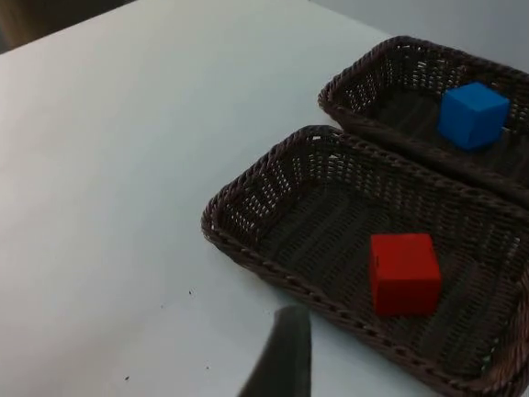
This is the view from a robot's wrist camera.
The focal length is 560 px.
Where would you grab the red cube at (x=404, y=270), its left or right side, to pull it in toward the middle of the image? left
If you guide a person facing the camera toward the red cube at (x=404, y=270) by clock directions, with 12 straight ahead, is it closer to 9 o'clock or 3 o'clock? 9 o'clock
